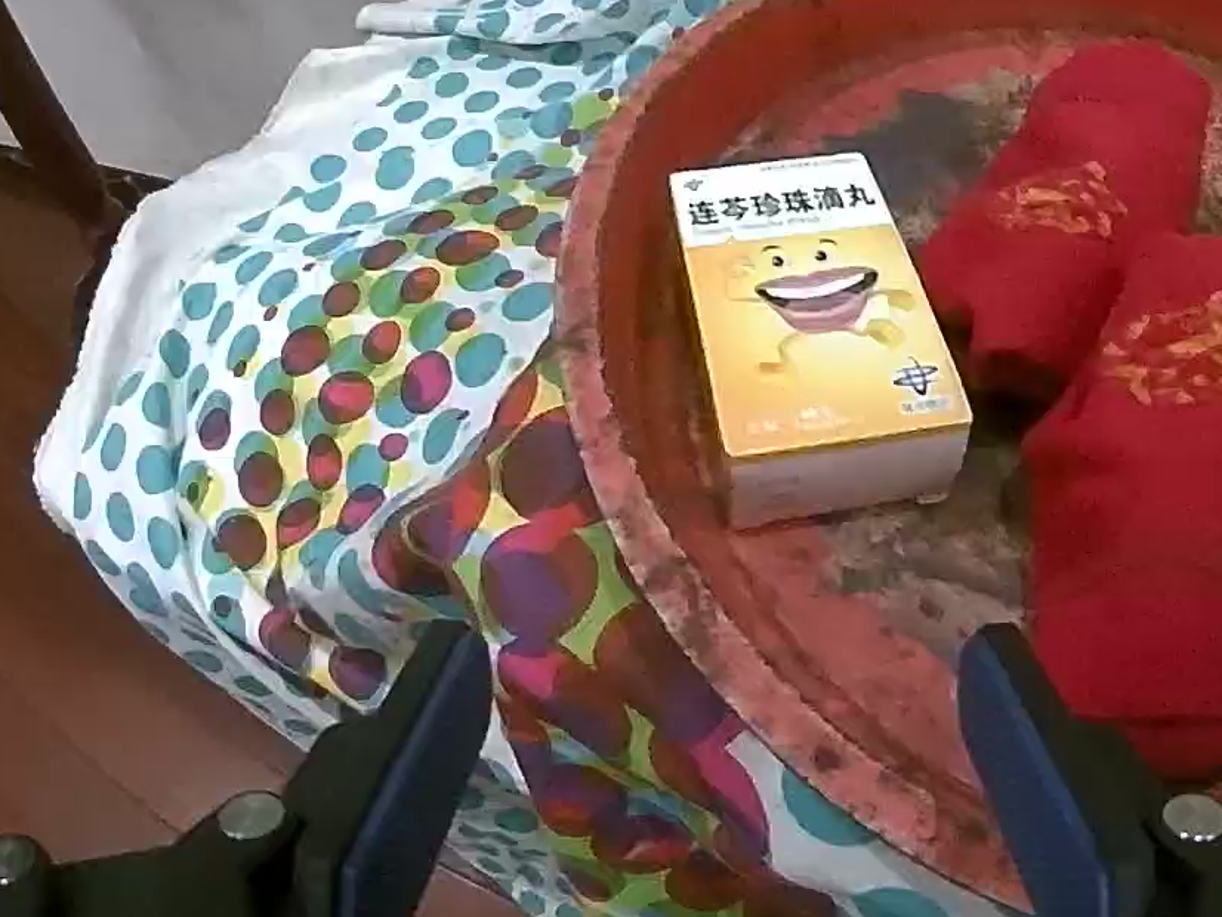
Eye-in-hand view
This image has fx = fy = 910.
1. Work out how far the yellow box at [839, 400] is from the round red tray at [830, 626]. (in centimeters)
4.6 centimeters
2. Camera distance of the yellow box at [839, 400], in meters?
0.178 meters
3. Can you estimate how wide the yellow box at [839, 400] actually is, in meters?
0.050 meters
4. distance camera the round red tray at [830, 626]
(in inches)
7.1 inches
